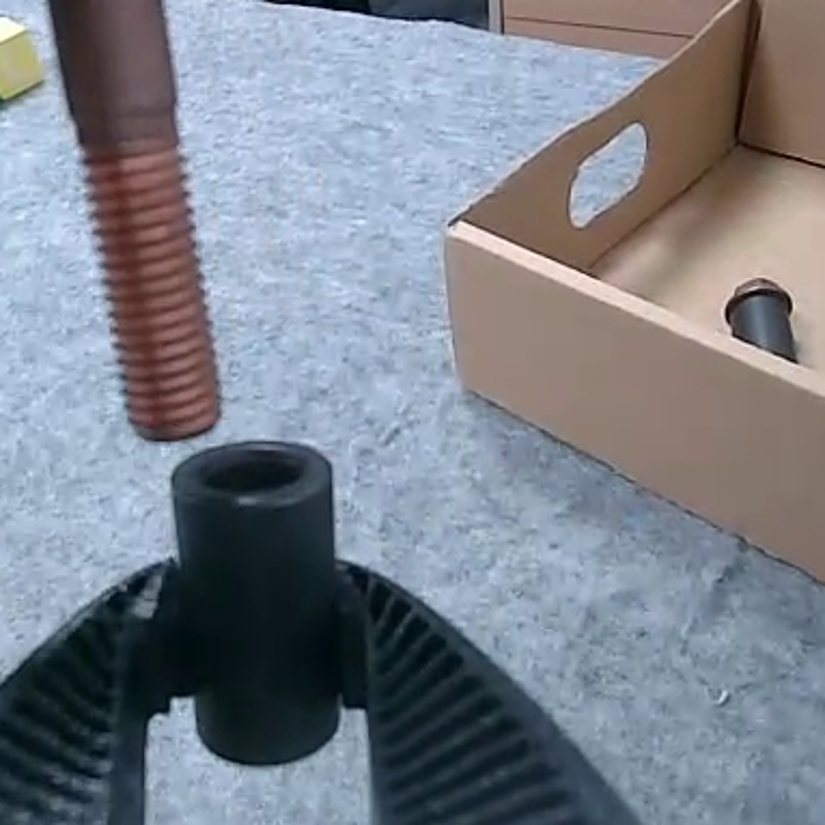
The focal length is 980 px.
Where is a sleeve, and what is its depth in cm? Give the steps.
Location: (253, 567)
Edges: (248, 442), (263, 765)
Apparent size = √((263 − 248)² + (765 − 442)²) = 323 px
Real size ≈ 4.1 cm
Distance = focal length × real size ÷ apparent size = 980 × 4.1 ÷ 323 = 12.4 cm
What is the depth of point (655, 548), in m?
0.267
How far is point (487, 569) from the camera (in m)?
0.272
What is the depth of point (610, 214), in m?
0.339
